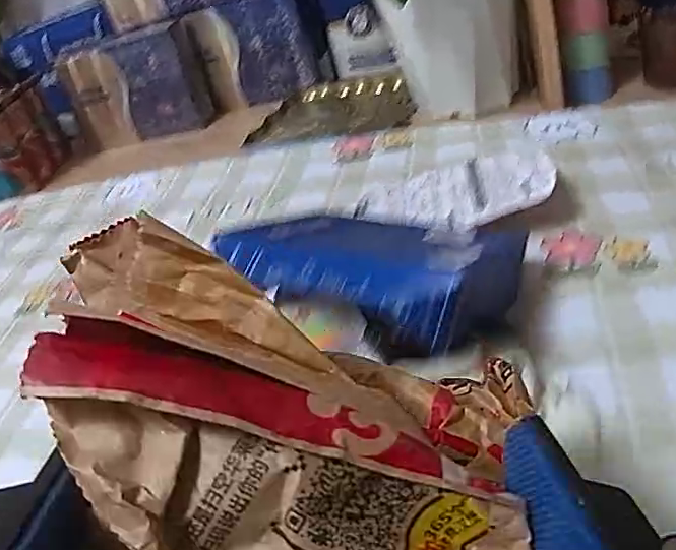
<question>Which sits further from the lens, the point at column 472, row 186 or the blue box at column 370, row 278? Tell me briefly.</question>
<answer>The point at column 472, row 186 is more distant.</answer>
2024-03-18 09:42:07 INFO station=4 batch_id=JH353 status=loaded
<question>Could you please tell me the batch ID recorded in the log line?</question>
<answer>The batch ID is JH353.</answer>
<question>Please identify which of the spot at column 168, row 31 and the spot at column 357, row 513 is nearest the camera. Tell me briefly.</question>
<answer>Closer: the spot at column 357, row 513</answer>
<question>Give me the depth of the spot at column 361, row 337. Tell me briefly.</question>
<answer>Estimated at 33.3 centimetres.</answer>
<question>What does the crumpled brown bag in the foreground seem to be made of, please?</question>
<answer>It seems to be made of paper.</answer>
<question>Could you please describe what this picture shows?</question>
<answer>A slightly blurry view shows a crumpled brown and red paper bag held at a gripper with blue fingers, above a table with a checked, flowery covering, with a blue object and various packages behind it.</answer>
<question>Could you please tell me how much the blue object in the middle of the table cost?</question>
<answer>I can't tell its price from the photo.</answer>
